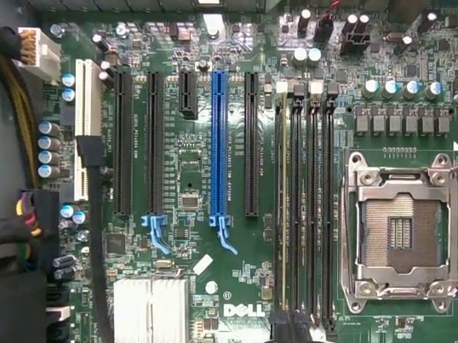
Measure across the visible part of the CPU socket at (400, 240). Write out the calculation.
Actual size ≈ 8.3 cm
Edge pixels: (400, 168), (400, 299)
Apparent size = 299 - 168 = 131 px
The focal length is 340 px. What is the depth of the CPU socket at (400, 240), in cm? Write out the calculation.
Distance from the camera = focal length * actual size / apparent size = 340 * 8.3 / 131 = 21.5 cm
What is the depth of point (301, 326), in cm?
13.2
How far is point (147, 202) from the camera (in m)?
0.211
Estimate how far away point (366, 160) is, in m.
0.216
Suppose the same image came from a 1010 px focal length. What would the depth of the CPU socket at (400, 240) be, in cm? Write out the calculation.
Distance from the camera = focal length * actual size / apparent size = 1010 * 8.3 / 131 = 64.0 cm
